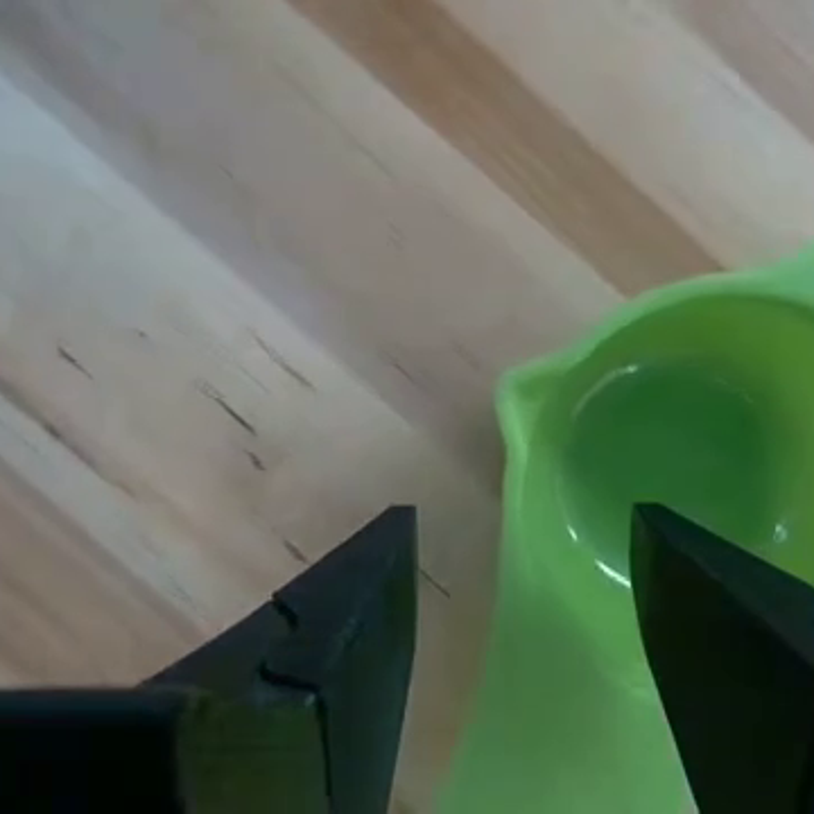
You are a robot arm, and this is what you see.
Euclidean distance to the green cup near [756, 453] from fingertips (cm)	5.2
